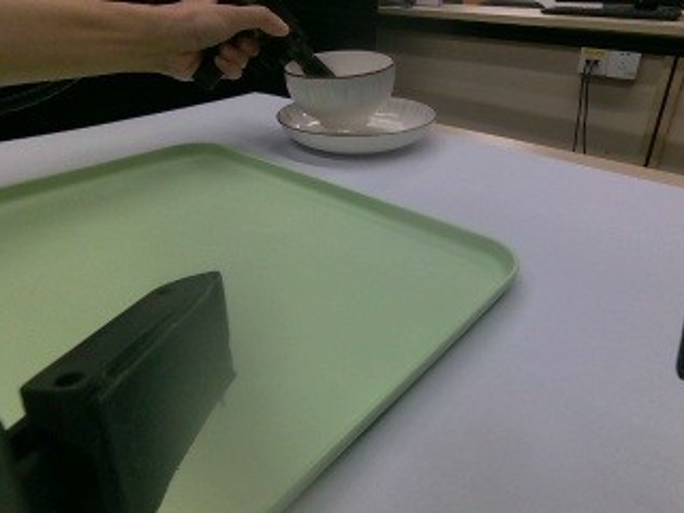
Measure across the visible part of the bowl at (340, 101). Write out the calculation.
True size: about 10.8 cm
Edge pixels: (289, 89), (392, 89)
Size in pixels = 392 - 289 = 103 px
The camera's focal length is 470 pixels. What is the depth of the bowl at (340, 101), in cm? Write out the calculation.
Distance from the camera = focal length * true size / size in pixels = 470 * 10.8 / 103 = 49.3 cm
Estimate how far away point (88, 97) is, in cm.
82.2
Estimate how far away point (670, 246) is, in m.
0.34
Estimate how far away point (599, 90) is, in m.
1.46
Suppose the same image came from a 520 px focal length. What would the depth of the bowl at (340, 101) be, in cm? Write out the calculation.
Distance from the camera = focal length * true size / size in pixels = 520 * 10.8 / 103 = 54.5 cm
